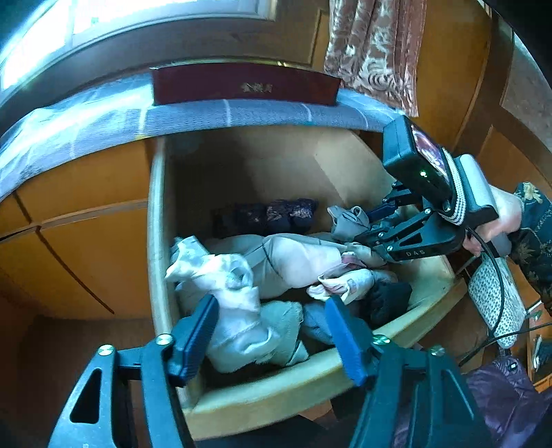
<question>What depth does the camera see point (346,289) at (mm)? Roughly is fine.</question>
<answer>200 mm</answer>
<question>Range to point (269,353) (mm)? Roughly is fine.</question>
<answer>177 mm</answer>
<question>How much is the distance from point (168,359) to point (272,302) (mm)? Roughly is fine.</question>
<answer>154 mm</answer>
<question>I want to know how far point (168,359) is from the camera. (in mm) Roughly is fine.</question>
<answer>68 mm</answer>
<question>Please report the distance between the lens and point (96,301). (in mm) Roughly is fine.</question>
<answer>477 mm</answer>
